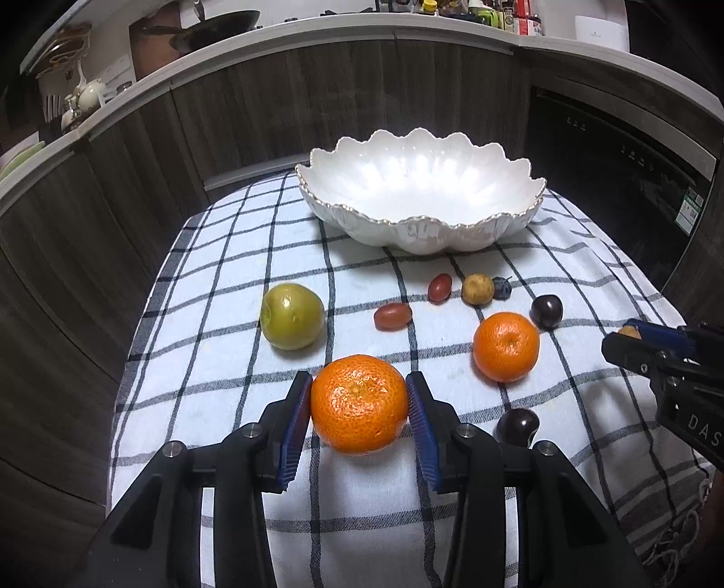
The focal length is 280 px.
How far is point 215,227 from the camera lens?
1.127 ft

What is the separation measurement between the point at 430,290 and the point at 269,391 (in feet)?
0.479

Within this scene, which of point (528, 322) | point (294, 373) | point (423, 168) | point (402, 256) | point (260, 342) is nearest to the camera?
point (528, 322)

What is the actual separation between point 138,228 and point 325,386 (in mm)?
999

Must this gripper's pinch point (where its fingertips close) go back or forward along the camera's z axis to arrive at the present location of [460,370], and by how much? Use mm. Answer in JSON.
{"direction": "forward", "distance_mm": 50}

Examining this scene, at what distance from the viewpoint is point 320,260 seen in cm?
27.5

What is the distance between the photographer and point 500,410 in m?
0.156

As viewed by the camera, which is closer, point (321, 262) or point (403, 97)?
point (321, 262)

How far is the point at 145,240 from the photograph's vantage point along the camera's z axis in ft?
2.448

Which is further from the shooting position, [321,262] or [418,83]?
[418,83]

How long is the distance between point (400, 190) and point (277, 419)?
1.125 feet

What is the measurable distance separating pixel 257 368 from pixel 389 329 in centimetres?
10.5

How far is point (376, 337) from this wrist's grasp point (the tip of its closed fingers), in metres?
0.080

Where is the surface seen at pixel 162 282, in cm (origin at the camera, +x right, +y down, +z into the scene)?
(-23.3, -3.1, 27.0)

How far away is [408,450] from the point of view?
14.8cm

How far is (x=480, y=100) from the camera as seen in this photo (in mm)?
575

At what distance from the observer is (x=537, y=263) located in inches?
9.48

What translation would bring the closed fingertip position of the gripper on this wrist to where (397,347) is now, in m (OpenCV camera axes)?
(0.028, -0.006, 0.069)

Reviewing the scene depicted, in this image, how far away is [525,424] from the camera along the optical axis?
0.126 m

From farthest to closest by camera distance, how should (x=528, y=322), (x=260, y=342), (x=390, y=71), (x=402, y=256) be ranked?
(x=390, y=71) > (x=402, y=256) > (x=260, y=342) > (x=528, y=322)

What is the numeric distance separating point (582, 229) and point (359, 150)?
1.090ft

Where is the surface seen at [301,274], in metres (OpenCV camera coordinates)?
(-0.055, -0.032, 0.262)

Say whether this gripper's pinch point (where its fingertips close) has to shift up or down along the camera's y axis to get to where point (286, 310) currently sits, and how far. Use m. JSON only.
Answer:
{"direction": "up", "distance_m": 0.033}

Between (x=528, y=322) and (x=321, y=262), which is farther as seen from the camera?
(x=321, y=262)

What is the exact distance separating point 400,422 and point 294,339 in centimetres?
10.4

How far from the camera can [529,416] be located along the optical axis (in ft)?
0.422

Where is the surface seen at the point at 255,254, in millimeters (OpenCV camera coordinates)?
(-114, -60, 291)
